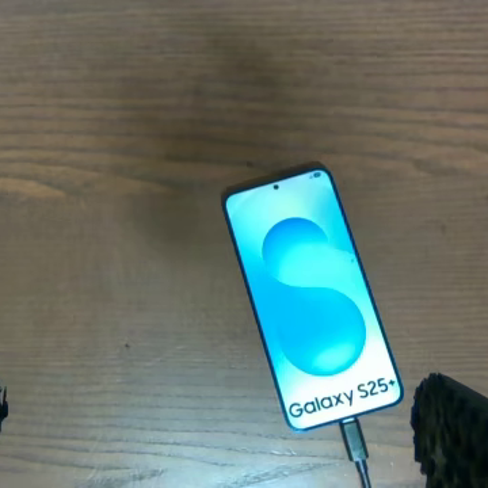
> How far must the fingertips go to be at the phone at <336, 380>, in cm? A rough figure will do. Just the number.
20
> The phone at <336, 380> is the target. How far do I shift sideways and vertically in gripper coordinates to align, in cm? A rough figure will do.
8 to the right, 12 down
